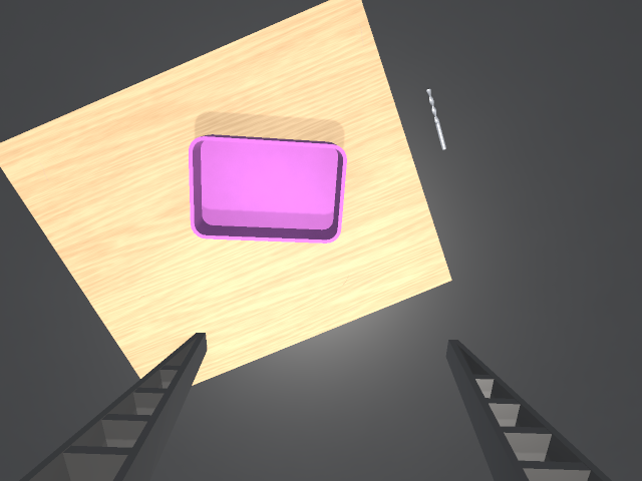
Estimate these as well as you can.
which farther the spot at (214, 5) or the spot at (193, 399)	spot at (193, 399)
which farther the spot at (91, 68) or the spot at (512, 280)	spot at (512, 280)
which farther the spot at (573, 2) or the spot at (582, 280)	spot at (582, 280)
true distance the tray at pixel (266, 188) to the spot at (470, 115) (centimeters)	19.7
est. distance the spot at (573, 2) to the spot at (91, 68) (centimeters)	40.7
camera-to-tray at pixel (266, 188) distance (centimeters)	36.3
